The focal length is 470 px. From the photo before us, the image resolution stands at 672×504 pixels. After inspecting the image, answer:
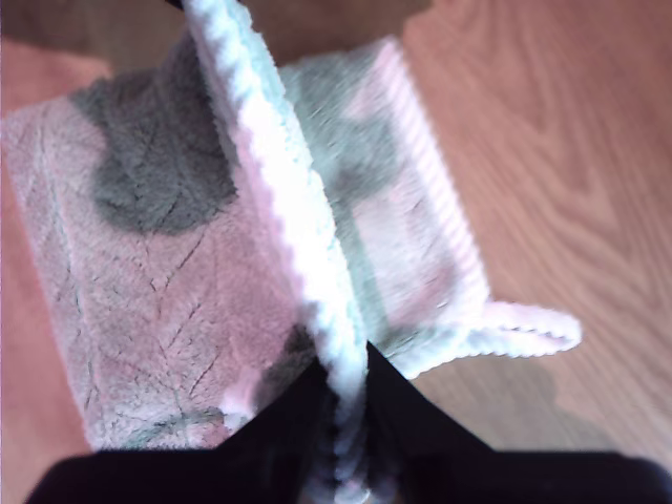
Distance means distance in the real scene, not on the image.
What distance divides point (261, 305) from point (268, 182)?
0.06 meters

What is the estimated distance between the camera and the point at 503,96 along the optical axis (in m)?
0.22

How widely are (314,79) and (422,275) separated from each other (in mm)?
93

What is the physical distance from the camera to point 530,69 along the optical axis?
223mm

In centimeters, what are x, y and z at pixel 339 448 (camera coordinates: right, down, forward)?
(-0.1, 4.1, 10.0)

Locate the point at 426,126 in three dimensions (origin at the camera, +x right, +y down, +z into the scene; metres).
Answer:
(0.035, -0.054, 0.200)

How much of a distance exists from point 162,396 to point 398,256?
0.325 ft

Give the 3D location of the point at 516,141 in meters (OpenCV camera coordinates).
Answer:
(0.079, -0.052, 0.217)

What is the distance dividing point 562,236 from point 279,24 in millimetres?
156

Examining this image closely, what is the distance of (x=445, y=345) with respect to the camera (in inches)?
7.09

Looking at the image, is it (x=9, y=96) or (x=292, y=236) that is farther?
(x=9, y=96)

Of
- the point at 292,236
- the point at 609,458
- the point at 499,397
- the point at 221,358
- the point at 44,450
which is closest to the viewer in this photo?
the point at 609,458

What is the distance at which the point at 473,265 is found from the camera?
0.19 m

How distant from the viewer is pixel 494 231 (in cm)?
20.9

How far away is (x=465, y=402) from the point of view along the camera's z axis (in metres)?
0.20

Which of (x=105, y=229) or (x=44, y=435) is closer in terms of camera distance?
(x=105, y=229)

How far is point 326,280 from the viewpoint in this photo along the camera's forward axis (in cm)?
9.6

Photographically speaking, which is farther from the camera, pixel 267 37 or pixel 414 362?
pixel 267 37

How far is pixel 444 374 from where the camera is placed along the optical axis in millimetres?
198

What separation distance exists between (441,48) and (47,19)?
0.551 feet

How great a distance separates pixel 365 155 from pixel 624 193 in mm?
125

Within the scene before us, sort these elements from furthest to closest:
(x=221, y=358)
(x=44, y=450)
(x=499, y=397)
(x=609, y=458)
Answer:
(x=499, y=397)
(x=44, y=450)
(x=221, y=358)
(x=609, y=458)

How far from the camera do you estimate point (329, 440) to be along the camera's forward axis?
0.321 ft
